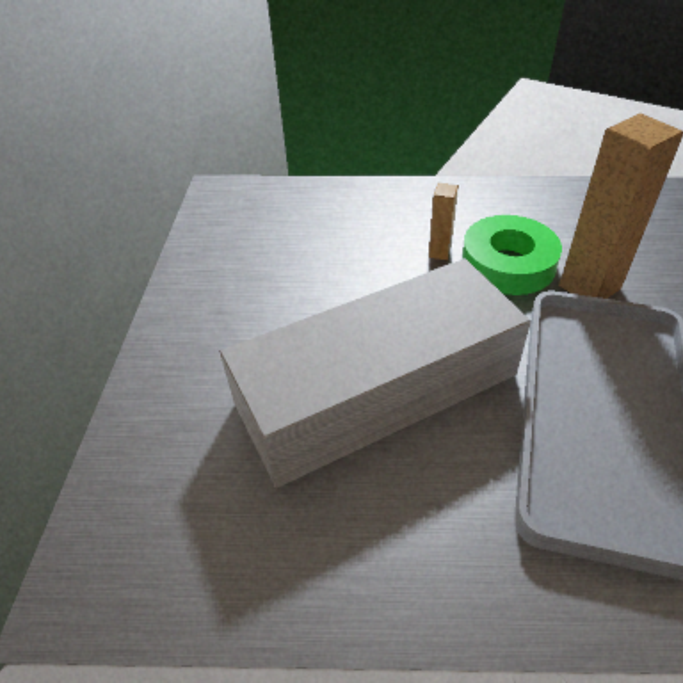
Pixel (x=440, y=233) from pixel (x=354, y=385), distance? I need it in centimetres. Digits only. 17.0
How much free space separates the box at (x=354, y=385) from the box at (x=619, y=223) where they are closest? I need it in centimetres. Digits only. 7.8
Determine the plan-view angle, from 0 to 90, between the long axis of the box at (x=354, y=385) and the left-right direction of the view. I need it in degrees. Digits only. 27
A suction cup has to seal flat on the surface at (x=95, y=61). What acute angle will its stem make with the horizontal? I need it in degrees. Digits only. 0
